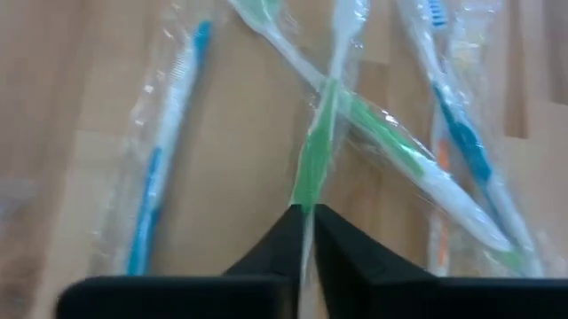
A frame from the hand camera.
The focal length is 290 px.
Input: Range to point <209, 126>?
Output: Approx. 12.3 cm.
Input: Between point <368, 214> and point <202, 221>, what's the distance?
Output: Approx. 7.3 cm.
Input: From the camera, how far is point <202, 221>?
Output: Approx. 11.6 cm.
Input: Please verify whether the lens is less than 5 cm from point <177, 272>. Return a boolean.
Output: False
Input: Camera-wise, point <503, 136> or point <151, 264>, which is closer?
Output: Point <151, 264>.
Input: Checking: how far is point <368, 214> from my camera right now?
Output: Approx. 13.0 cm.
